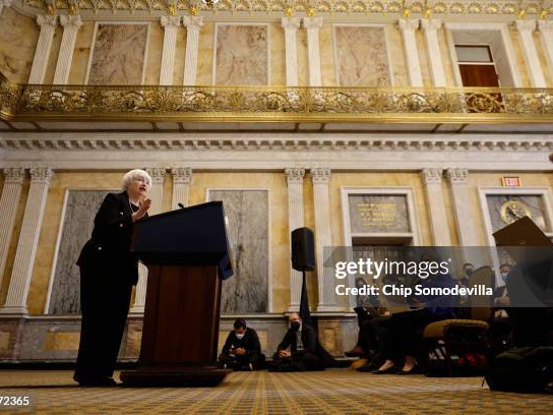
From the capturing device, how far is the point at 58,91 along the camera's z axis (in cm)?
941

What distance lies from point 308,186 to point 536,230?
23.7 ft

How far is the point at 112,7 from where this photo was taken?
11.3 meters

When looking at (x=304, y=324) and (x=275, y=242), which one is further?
(x=275, y=242)

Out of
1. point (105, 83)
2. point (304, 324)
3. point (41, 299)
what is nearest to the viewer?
point (304, 324)

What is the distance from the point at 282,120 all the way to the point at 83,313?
291 inches

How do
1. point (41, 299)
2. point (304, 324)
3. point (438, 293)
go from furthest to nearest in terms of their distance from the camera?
point (41, 299) > point (304, 324) > point (438, 293)

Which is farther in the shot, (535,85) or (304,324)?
(535,85)

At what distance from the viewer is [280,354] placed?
6.15m

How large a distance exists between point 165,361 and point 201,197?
708 cm

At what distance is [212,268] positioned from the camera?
2792mm

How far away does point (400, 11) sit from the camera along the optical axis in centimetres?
1170

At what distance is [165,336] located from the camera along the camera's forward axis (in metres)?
2.60

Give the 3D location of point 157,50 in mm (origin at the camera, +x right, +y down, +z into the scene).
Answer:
(-3475, -4564, 10887)

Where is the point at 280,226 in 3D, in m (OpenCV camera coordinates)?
(0.08, 0.46, 9.25)

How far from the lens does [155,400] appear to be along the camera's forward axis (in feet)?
5.99

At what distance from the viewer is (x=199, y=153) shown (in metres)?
9.68

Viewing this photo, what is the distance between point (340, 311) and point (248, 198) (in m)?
3.46

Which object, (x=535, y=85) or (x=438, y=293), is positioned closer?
(x=438, y=293)

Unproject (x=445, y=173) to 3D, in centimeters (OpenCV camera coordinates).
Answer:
(433, -87, 977)

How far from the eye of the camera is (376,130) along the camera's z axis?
389 inches

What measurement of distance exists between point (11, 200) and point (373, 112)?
30.1ft

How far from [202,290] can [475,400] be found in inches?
69.5
